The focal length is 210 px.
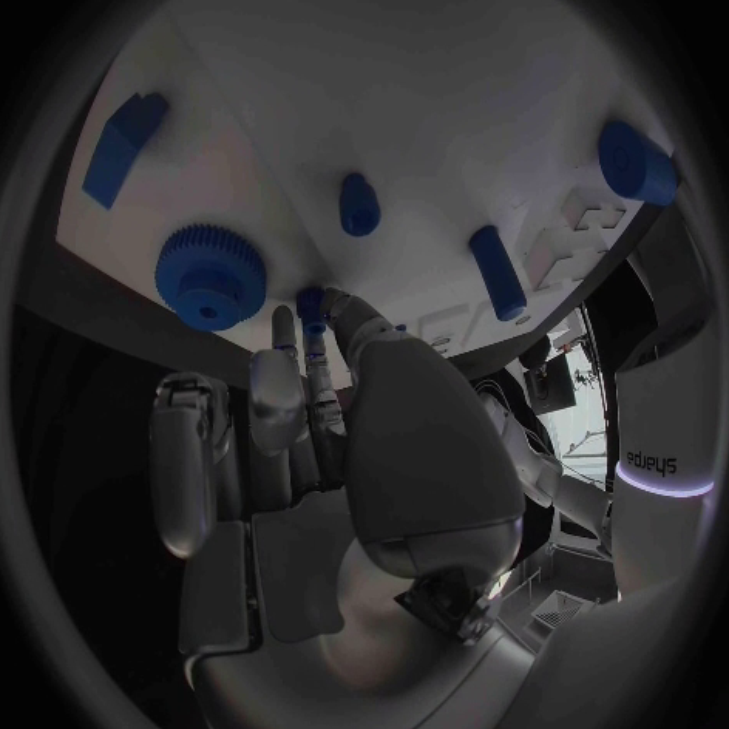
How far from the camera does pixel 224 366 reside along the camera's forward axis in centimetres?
20.8

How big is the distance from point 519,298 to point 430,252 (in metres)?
0.05

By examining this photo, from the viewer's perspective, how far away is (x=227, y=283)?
0.08m

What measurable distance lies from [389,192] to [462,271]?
0.230ft

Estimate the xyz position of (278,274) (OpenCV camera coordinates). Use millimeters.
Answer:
(-49, -42, 109)

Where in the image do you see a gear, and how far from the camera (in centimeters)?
[212,275], 7.5 centimeters

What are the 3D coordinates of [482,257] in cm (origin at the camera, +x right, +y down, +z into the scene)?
(5.8, -4.2, 8.7)

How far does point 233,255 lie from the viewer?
2.97 inches

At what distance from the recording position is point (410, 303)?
0.17m

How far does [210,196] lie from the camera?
0.191 ft

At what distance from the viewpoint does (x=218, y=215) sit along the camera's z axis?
66mm

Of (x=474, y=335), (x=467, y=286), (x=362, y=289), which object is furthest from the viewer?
(x=474, y=335)

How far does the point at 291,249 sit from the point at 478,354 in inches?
15.51

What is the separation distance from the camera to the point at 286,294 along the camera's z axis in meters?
0.13

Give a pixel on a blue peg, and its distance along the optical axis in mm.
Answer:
(311, 305), 128 mm

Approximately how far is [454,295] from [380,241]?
0.354ft

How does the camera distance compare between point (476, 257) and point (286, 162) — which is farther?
point (476, 257)

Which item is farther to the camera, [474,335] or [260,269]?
[474,335]

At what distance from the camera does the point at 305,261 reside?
106 millimetres
